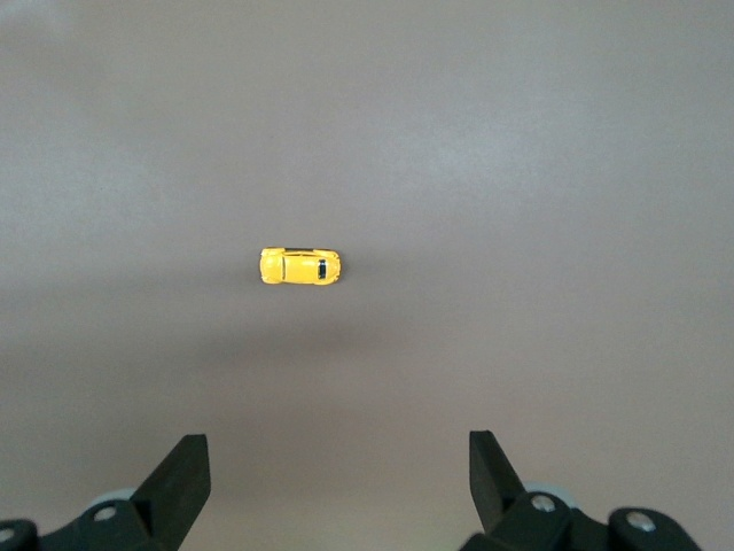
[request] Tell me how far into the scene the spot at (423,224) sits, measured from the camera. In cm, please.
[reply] 58.6 centimetres
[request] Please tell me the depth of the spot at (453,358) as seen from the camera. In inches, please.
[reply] 24.1 inches
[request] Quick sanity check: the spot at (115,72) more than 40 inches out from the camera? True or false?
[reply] False
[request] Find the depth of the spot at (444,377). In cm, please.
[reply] 61.7 centimetres
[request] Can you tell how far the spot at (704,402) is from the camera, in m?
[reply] 0.596 metres
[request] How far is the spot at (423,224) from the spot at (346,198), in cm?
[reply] 10.7 centimetres
